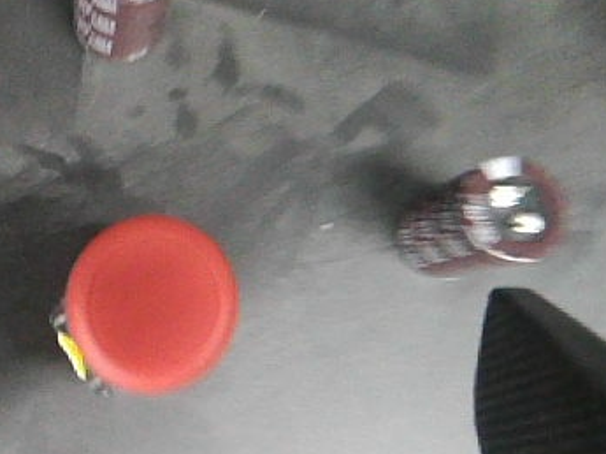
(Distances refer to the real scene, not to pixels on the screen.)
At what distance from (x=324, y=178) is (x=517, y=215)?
0.068 meters

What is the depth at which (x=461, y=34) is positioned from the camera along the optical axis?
31.5 cm

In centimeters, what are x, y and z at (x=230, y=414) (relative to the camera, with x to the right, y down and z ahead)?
(-2.2, 5.7, 27.2)

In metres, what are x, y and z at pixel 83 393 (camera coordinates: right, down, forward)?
(-0.066, 0.050, 0.262)

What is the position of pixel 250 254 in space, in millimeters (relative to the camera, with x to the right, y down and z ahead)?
(-17, 9, 282)

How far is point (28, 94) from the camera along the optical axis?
27.3 centimetres

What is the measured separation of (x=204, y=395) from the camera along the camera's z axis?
271 mm

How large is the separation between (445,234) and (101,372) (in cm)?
11.4

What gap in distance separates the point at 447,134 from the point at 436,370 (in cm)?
8.0

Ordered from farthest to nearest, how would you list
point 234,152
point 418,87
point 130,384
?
1. point 418,87
2. point 234,152
3. point 130,384

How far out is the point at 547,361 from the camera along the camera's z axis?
0.349 ft

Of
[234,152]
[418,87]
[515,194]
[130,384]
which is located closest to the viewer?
[130,384]

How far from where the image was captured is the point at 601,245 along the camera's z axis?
31.3 cm

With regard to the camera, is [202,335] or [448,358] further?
[448,358]

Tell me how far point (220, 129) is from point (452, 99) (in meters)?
0.084

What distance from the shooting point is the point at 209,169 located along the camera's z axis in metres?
0.284

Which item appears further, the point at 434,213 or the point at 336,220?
the point at 336,220

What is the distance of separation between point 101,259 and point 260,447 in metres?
0.103

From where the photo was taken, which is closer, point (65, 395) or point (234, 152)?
point (65, 395)

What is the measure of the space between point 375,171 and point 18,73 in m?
0.124

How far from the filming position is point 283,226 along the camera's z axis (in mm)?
286

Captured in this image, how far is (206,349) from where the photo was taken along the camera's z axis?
0.199 meters

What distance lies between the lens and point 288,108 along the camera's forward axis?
29.4 centimetres
